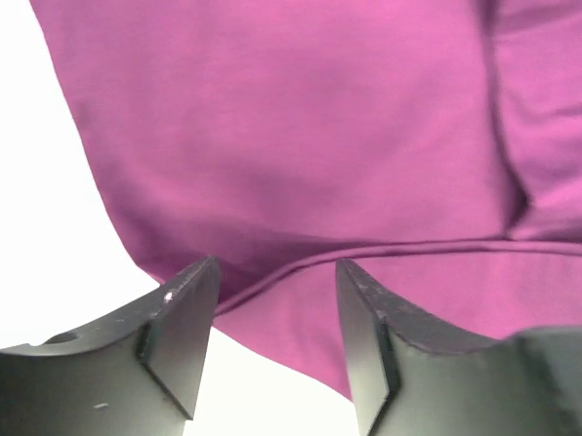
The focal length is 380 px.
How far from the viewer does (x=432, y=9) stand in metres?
0.153

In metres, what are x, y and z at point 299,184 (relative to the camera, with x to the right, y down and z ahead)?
(0.004, -0.016, 0.181)

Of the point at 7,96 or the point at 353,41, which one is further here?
the point at 7,96

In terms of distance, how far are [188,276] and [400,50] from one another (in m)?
0.124

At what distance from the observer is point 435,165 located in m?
0.172

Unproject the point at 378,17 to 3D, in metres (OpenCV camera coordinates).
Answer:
(0.036, -0.082, 0.156)

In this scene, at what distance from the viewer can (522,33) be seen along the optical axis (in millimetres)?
151

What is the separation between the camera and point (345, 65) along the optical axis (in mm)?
163

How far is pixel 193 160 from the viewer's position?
182 millimetres

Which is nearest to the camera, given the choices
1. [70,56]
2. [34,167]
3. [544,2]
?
[544,2]

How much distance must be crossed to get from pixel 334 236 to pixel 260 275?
0.043 m

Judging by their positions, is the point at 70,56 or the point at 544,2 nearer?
the point at 544,2

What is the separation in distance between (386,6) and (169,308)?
0.141 meters

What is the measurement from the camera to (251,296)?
0.638ft

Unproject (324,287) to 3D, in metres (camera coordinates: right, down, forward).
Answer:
(0.017, 0.035, 0.191)

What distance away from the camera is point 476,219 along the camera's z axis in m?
0.176

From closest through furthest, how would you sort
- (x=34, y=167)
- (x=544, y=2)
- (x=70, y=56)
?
(x=544, y=2)
(x=70, y=56)
(x=34, y=167)

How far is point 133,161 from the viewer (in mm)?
185

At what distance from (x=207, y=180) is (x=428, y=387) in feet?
0.462

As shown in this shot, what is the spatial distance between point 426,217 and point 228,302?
0.349 feet

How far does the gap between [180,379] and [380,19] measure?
6.11 inches

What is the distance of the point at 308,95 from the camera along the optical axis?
6.63 inches
